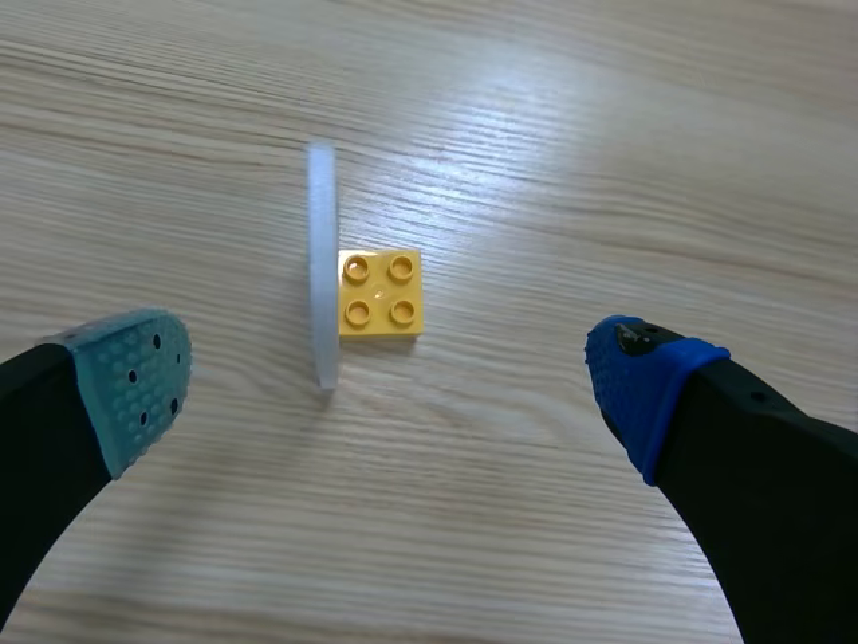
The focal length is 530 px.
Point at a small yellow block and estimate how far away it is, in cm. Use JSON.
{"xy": [380, 281], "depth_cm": 19.5}
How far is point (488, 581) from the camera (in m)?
0.209
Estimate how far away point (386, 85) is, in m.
0.236
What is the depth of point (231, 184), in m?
0.220
